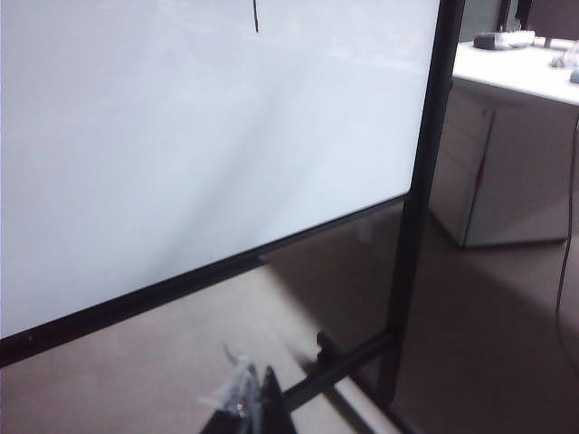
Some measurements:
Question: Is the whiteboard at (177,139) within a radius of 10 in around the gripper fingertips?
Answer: no

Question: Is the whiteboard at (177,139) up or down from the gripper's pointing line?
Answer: down

